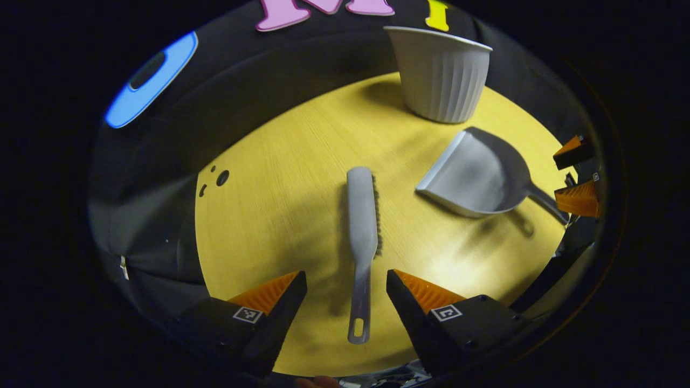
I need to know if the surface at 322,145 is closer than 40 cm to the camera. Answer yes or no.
yes
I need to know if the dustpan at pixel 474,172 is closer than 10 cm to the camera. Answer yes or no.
no
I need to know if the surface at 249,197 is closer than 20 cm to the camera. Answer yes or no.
no
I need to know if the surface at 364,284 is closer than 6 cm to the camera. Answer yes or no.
no
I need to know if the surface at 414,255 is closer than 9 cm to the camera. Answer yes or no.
no
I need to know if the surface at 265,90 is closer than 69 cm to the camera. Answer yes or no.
yes
